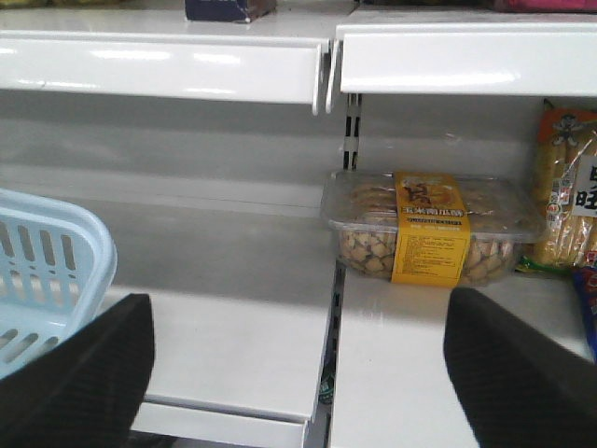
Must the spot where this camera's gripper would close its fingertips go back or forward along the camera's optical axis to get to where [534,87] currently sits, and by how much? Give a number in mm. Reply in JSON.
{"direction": "forward", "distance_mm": 91}

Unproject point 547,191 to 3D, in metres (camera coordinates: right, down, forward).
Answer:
(0.283, -0.023, 0.533)

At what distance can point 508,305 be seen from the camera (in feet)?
1.647

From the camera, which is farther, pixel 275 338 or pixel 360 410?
pixel 275 338

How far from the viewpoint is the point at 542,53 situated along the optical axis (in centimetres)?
20.8

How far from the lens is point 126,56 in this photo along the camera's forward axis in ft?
0.824

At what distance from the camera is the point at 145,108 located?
65.0cm

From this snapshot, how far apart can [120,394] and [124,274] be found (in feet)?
1.622

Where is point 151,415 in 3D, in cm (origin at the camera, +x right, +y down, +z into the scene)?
(-12.7, 17.4, 39.5)

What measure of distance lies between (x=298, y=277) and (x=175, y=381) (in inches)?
7.54

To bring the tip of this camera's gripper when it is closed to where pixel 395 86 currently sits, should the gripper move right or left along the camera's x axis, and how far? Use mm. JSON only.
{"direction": "right", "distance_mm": 46}

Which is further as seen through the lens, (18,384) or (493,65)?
(493,65)

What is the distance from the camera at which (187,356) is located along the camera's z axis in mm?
439

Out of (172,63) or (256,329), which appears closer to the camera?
(172,63)

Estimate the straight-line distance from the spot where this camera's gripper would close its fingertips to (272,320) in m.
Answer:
0.374

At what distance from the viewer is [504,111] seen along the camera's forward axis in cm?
56.6

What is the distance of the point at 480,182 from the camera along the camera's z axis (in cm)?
57.9

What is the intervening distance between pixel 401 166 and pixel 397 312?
0.214 metres

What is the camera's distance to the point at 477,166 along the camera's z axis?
1.975ft

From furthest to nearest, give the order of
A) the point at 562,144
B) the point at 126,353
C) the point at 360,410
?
the point at 562,144 > the point at 360,410 > the point at 126,353

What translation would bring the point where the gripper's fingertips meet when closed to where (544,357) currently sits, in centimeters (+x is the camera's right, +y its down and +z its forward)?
(4.4, -0.4, -3.6)

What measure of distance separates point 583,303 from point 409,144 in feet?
0.879

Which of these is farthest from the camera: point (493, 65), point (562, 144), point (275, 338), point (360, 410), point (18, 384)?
point (562, 144)

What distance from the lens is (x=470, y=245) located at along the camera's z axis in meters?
0.481

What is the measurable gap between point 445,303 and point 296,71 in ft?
1.166

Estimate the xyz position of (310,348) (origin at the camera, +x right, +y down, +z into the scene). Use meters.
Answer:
(0.009, 0.133, 0.449)

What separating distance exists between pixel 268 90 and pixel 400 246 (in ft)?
0.969
